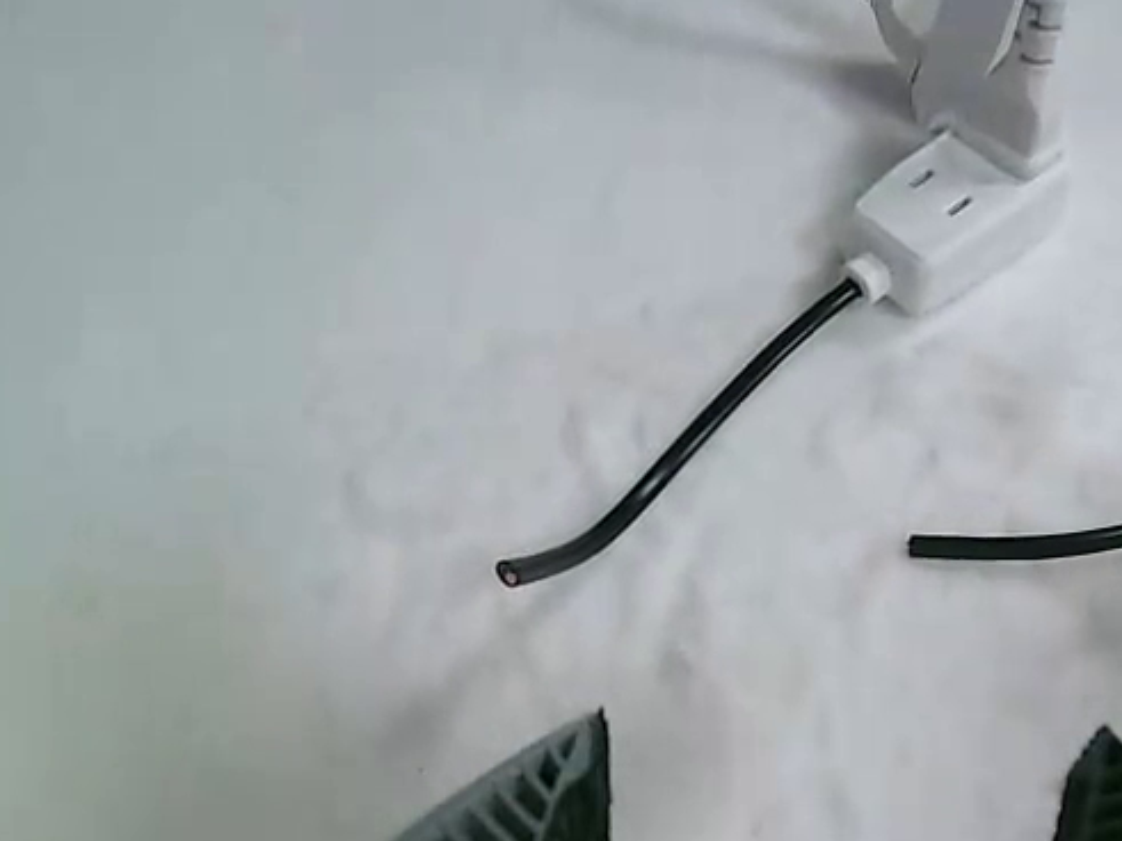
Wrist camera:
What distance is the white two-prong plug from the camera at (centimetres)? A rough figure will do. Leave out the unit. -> 22
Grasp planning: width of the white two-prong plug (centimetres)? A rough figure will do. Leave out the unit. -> 4
